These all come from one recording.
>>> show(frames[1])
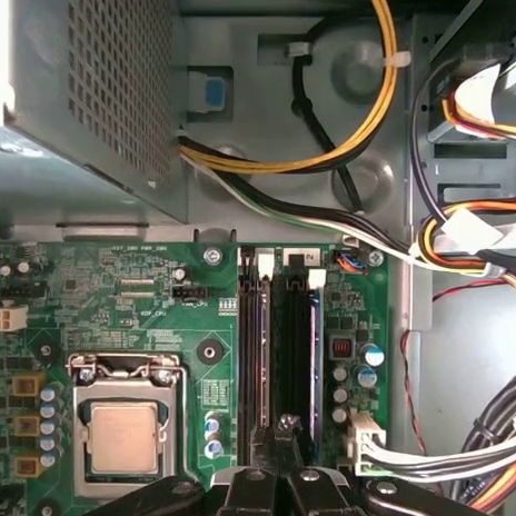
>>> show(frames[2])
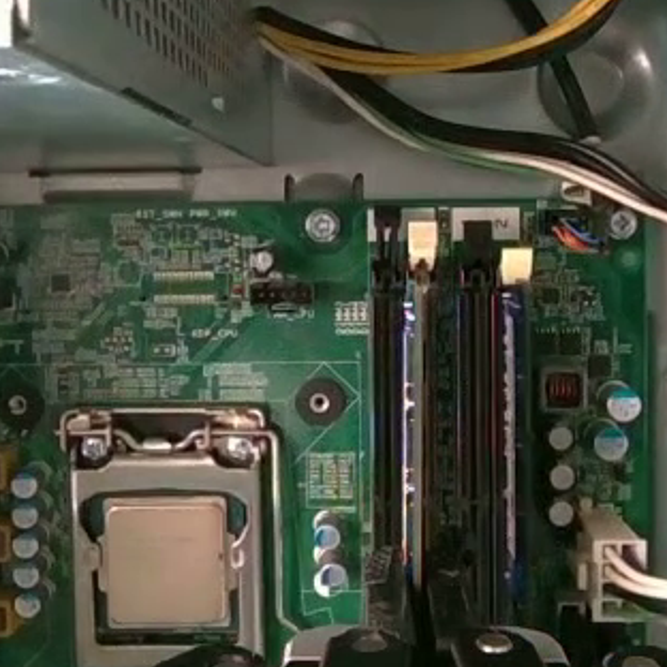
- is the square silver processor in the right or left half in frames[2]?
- Left
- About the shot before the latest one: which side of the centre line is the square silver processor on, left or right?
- Left
